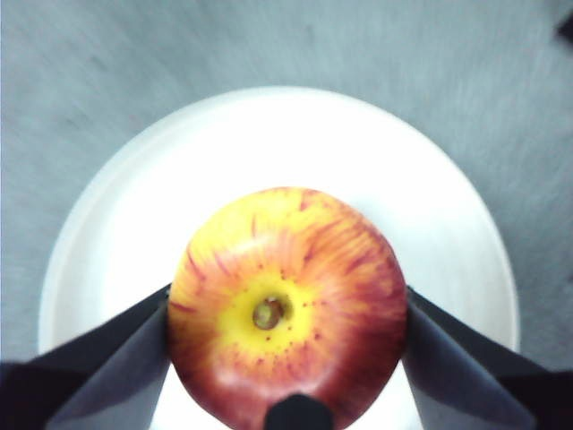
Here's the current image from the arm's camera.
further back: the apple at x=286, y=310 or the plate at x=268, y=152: The plate
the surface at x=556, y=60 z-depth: 22.9 cm
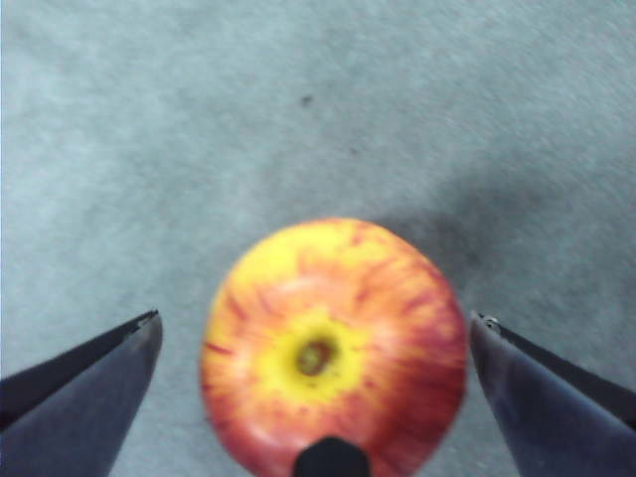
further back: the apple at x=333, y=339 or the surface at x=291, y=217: The surface at x=291, y=217
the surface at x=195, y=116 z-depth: 17.1 cm
